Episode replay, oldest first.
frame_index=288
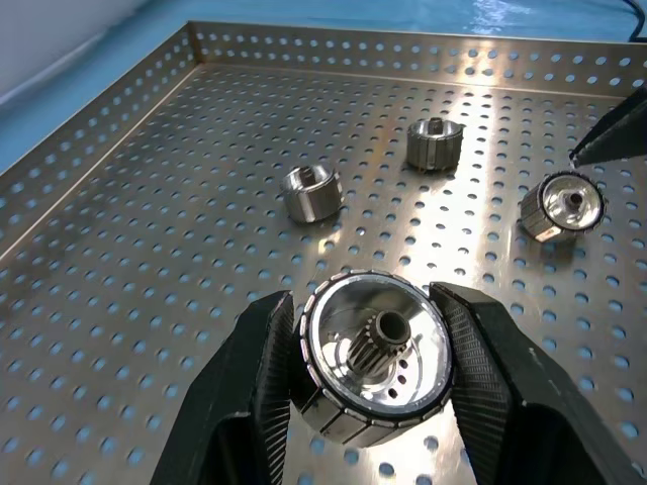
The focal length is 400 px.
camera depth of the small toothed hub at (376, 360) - 8.5 centimeters
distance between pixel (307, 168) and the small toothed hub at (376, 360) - 21.3 centimeters
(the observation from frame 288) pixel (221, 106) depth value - 39.7 centimeters
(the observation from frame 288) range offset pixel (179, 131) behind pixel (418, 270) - 12.4 centimeters
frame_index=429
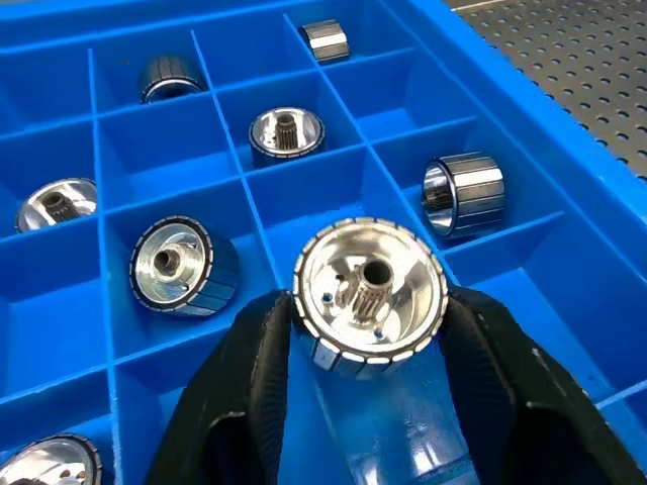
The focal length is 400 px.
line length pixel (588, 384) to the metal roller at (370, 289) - 9.9 centimeters
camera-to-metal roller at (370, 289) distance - 10.0 centimeters
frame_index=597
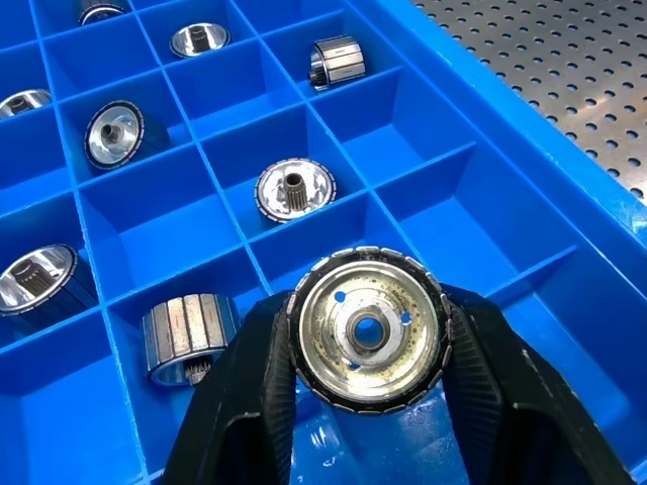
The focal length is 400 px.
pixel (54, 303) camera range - 15.3 centimeters
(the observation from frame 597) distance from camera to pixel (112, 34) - 21.7 centimeters
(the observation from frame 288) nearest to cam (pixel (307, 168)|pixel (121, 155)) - pixel (307, 168)
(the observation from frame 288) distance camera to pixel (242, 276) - 26.5 centimeters
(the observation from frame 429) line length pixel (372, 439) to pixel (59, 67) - 21.6 centimeters
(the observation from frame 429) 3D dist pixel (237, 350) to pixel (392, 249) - 5.2 centimeters
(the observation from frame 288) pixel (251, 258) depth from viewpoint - 27.4 centimeters
